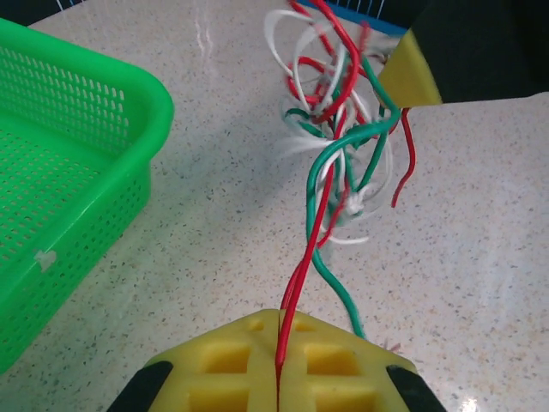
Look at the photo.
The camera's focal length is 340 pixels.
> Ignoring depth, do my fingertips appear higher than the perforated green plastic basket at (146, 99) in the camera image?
Nope.
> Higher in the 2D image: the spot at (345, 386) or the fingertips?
The fingertips.
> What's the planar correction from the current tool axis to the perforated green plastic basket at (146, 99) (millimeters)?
Left: 98 mm / up: 32 mm.
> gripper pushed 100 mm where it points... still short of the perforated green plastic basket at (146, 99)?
Yep.
